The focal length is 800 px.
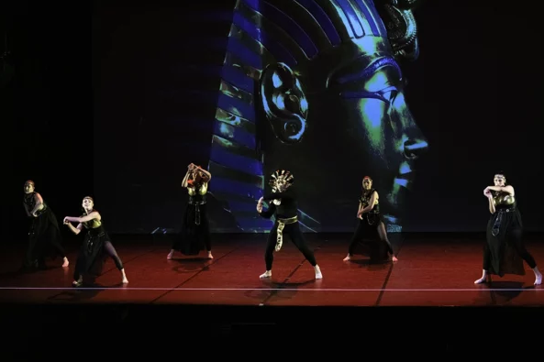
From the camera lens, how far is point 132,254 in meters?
11.7

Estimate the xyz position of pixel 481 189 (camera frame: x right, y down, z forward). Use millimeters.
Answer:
(3487, 138, 13247)

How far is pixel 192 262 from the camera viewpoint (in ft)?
35.3

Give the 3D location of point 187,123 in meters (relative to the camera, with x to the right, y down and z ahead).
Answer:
(-1.46, -1.00, 13.80)

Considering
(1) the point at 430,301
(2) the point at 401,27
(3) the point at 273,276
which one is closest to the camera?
(1) the point at 430,301

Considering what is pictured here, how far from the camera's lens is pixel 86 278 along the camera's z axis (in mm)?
8920

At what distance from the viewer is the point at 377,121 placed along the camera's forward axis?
13.3 m

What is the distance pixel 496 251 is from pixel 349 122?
5274 millimetres

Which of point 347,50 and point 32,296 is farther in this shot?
point 347,50

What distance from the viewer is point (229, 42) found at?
44.5 feet

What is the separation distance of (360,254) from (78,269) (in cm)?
379

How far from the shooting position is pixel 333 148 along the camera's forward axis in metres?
13.5

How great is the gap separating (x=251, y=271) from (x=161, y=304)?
7.42ft

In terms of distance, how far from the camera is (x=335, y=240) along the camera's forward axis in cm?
1289

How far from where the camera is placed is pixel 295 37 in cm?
1337

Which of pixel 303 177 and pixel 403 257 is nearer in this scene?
pixel 403 257

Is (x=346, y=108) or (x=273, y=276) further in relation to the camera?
(x=346, y=108)

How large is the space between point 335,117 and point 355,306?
6.38 meters

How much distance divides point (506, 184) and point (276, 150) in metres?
5.49

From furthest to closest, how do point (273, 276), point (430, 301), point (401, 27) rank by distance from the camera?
point (401, 27)
point (273, 276)
point (430, 301)

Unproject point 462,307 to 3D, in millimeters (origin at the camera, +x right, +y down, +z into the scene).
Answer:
(1761, 1168, 7331)

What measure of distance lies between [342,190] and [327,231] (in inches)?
30.9

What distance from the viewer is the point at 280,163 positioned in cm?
1366
